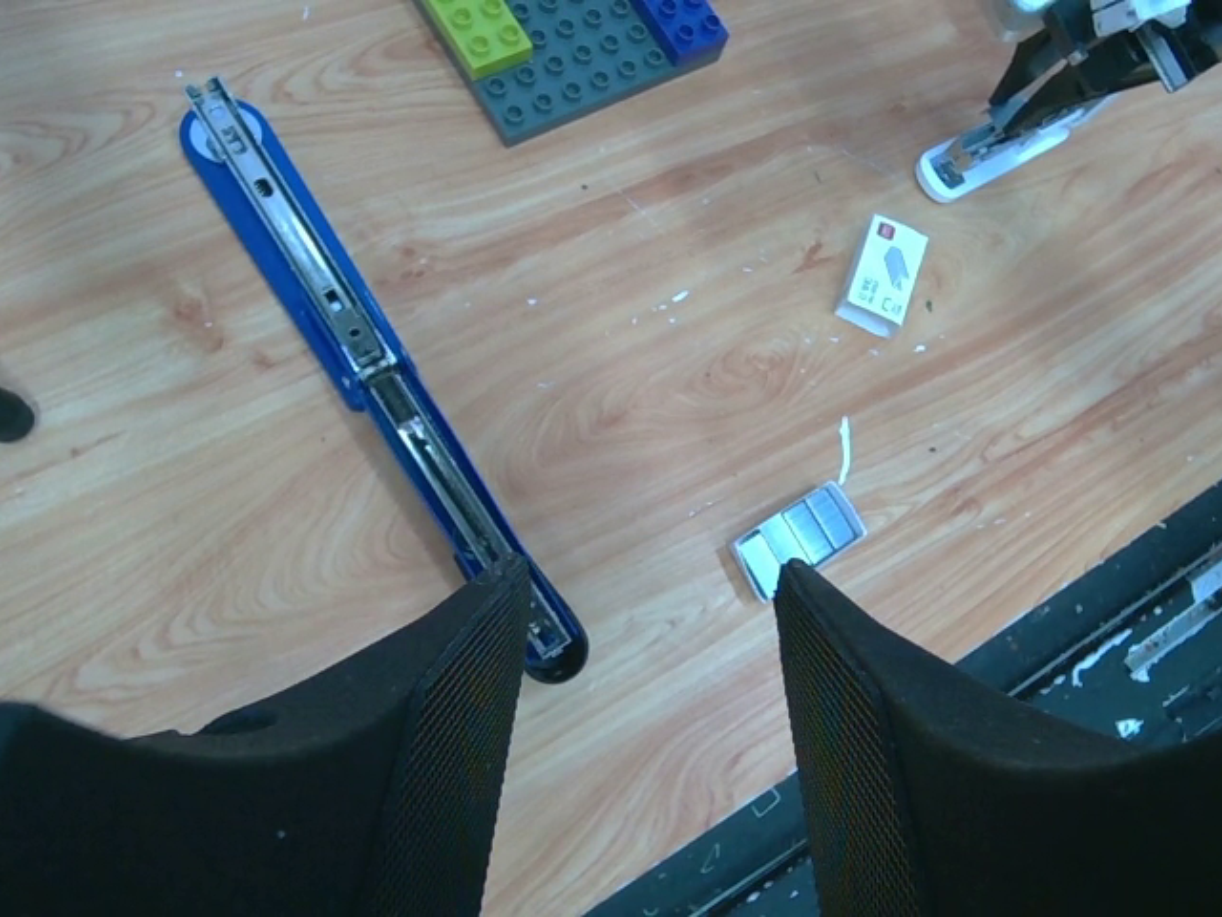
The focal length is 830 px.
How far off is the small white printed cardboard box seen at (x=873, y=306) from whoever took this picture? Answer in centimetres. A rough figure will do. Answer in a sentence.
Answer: The distance between the lens and the small white printed cardboard box seen at (x=873, y=306) is 39 cm.
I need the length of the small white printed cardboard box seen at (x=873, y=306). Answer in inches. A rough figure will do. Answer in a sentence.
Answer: A ruler laid along the small white printed cardboard box seen at (x=873, y=306) would read about 2 in.
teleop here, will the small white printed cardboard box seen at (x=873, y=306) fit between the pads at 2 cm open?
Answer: Nope.
